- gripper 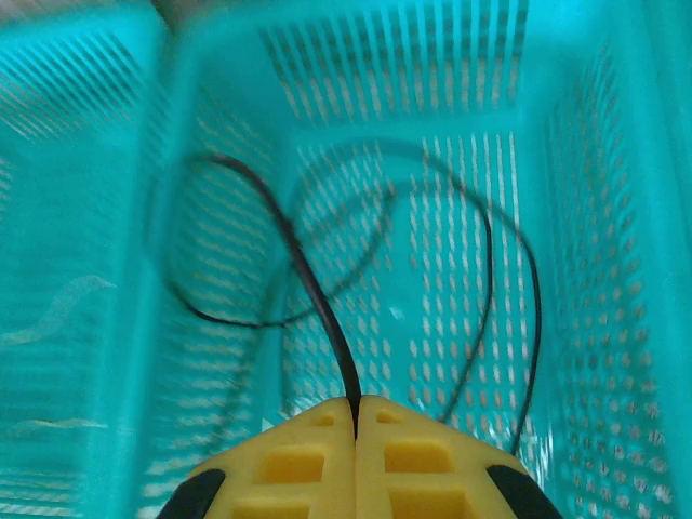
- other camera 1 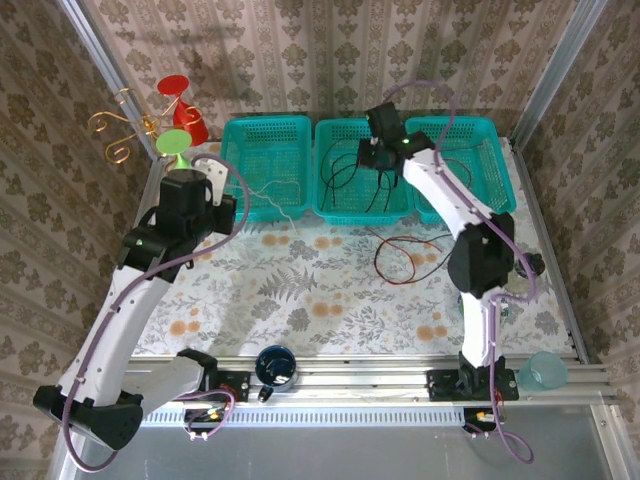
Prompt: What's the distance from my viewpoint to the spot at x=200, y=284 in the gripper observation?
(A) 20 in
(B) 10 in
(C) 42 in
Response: B

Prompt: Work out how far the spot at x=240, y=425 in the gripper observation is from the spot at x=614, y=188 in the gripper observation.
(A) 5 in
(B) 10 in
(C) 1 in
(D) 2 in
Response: B

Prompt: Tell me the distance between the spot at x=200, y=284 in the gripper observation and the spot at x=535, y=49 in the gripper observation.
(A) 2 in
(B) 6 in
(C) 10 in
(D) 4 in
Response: C

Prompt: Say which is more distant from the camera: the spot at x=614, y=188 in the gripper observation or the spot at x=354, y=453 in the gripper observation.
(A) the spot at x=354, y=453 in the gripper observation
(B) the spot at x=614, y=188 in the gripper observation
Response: B

